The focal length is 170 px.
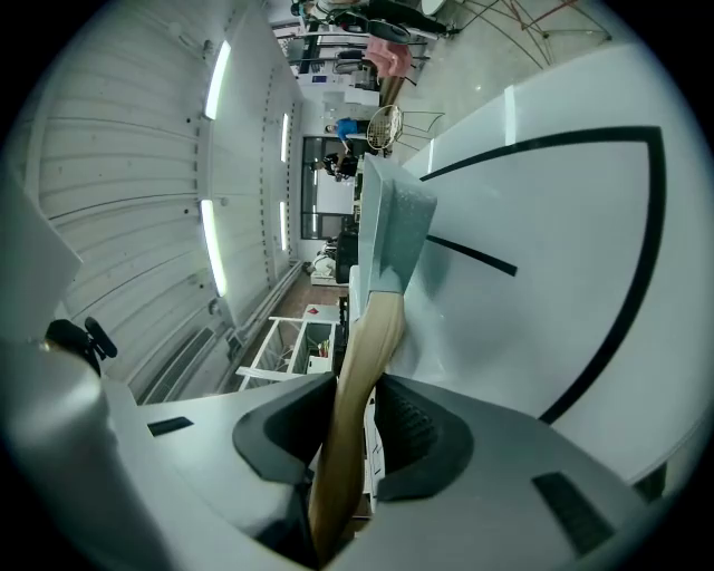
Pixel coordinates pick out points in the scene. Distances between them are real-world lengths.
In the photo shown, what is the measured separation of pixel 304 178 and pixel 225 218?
3.045 meters

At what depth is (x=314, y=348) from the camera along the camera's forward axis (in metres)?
2.614

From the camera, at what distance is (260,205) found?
3.276 meters

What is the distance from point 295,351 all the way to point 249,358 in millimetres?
1240

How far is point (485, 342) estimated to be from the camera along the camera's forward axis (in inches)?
4.00

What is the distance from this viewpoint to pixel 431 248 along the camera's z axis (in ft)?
0.613

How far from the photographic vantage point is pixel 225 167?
1.917m

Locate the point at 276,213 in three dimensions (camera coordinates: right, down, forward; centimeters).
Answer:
(-210.2, -201.5, 387.9)

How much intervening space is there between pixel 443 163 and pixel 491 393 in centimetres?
21.6

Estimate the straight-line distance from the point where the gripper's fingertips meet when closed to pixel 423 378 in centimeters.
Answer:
13.0

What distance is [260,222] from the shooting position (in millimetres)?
3402

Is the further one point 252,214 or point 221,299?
point 252,214

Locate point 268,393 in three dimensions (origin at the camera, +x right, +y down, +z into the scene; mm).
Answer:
(-42, 48, 68)

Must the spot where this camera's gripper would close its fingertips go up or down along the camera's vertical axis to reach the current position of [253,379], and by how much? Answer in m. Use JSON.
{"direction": "down", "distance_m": 0.927}

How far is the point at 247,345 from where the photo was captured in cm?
248.7

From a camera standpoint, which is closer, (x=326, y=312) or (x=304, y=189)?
(x=326, y=312)

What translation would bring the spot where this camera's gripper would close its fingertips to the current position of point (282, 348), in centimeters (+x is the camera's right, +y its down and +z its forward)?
(-123.1, 89.0, 247.7)

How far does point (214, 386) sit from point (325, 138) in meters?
6.388

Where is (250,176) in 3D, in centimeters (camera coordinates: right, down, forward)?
(-213.7, -229.4, 264.7)

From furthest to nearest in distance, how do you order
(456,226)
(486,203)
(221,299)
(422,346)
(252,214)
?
(252,214) > (221,299) > (422,346) > (456,226) > (486,203)

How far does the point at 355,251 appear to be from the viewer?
1551 mm

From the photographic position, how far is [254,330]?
8.837ft

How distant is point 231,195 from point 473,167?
3450 millimetres

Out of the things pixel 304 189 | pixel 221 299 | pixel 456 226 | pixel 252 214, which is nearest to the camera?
pixel 456 226

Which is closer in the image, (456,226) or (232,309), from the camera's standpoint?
(456,226)

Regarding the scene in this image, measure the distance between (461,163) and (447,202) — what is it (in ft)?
0.132

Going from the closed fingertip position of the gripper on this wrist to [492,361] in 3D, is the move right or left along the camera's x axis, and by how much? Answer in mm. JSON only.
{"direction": "right", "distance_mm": 99}
